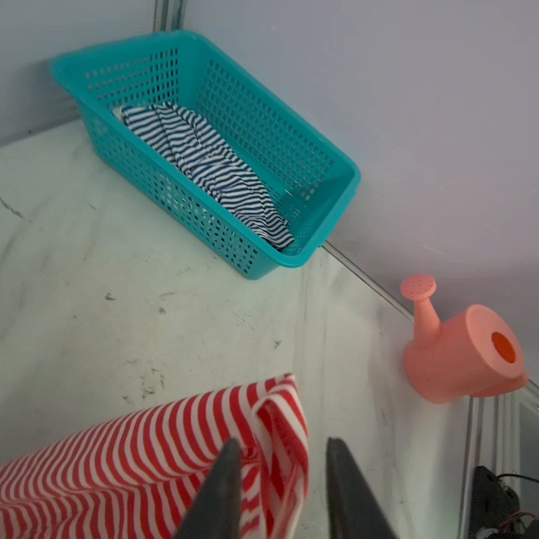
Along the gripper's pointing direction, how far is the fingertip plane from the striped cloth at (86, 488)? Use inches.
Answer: 2.4 inches.
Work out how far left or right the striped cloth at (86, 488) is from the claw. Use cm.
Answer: Left 12.2 centimetres.
